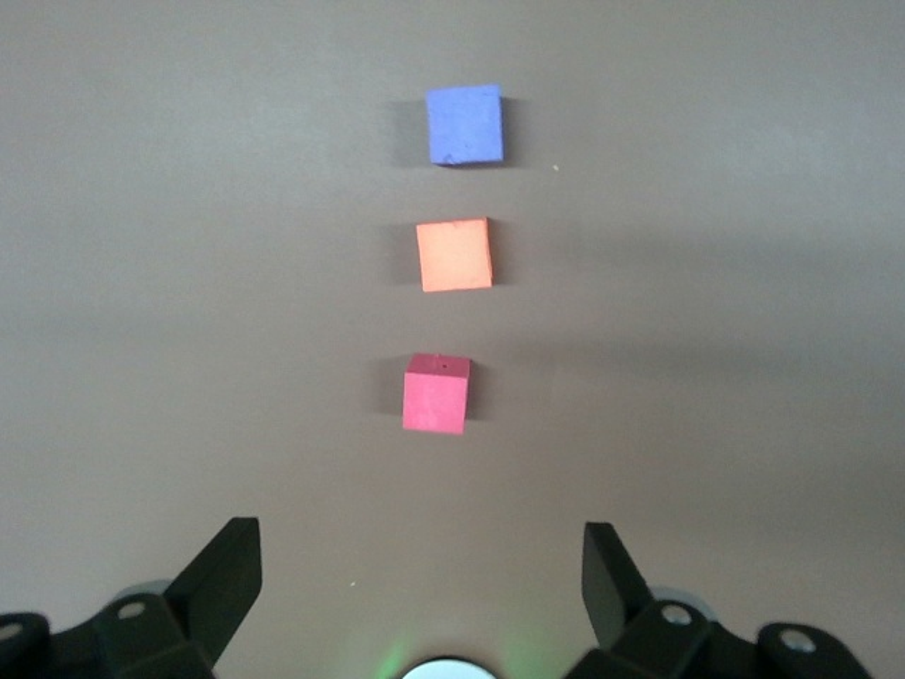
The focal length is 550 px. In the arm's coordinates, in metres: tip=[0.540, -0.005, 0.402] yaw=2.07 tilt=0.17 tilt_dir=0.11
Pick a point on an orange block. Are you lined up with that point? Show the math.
Orange block: at (454, 248)
Where the gripper would land: (472, 308)
Offset right in the picture ≈ -0.012 m
Offset up in the picture ≈ 0.065 m
Picture right, in the arm's axes = (cos(yaw), sin(yaw)) = (cos(2.07), sin(2.07)) = (-0.479, 0.878)
Picture up, in the arm's axes = (-sin(yaw), cos(yaw)) = (-0.878, -0.479)
Move = offset right · picture right + offset up · picture up = -0.012 · (-0.479, 0.878) + 0.065 · (-0.878, -0.479) = (-0.051, -0.042) m
Goal = tip + move = (0.540, -0.005) + (-0.051, -0.042) = (0.489, -0.047) m
Length of the move = √((-0.051)² + (-0.042)²) = 0.066 m
Lined up (within 0.02 m)? 0.066 ≥ 0.02, so no
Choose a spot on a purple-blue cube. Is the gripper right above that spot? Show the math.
Purple-blue cube: at (463, 113)
Where the gripper would land: (472, 308)
Offset right in the picture ≈ -0.002 m
Offset up in the picture ≈ 0.175 m
Picture right, in the arm's axes = (cos(yaw), sin(yaw)) = (cos(2.07), sin(2.07)) = (-0.479, 0.878)
Picture up, in the arm's axes = (-sin(yaw), cos(yaw)) = (-0.878, -0.479)
Move = offset right · picture right + offset up · picture up = -0.002 · (-0.479, 0.878) + 0.175 · (-0.878, -0.479) = (-0.153, -0.086) m
Goal = tip + move = (0.540, -0.005) + (-0.153, -0.086) = (0.387, -0.091) m
Length of the move = √((-0.153)² + (-0.086)²) = 0.176 m
Lined up (within 0.02 m)? 0.176 ≥ 0.02, so no
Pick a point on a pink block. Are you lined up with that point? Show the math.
Pink block: at (434, 399)
Where the gripper would land: (472, 308)
Offset right in the picture ≈ -0.035 m
Offset up in the picture ≈ -0.079 m
Picture right, in the arm's axes = (cos(yaw), sin(yaw)) = (cos(2.07), sin(2.07)) = (-0.479, 0.878)
Picture up, in the arm's axes = (-sin(yaw), cos(yaw)) = (-0.878, -0.479)
Move = offset right · picture right + offset up · picture up = -0.035 · (-0.479, 0.878) + (-0.079) · (-0.878, -0.479) = (0.086, 0.007) m
Goal = tip + move = (0.540, -0.005) + (0.086, 0.007) = (0.626, 0.002) m
Length of the move = √(0.086² + 0.007²) = 0.086 m
Lined up (within 0.02 m)? 0.086 ≥ 0.02, so no
